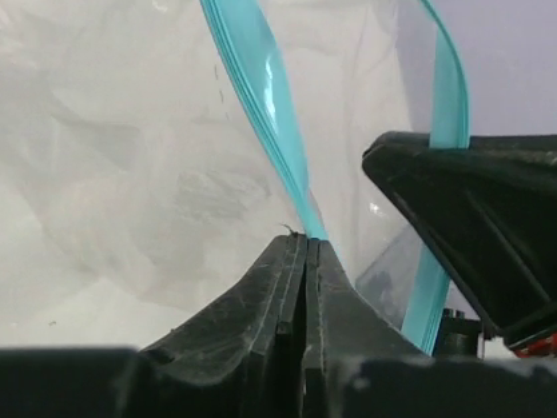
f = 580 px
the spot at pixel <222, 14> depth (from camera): 0.189 m
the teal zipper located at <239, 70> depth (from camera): 0.195 m
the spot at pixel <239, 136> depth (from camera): 0.474 m
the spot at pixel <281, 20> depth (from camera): 0.533 m
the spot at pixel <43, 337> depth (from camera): 0.346 m
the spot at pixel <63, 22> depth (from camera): 0.356 m
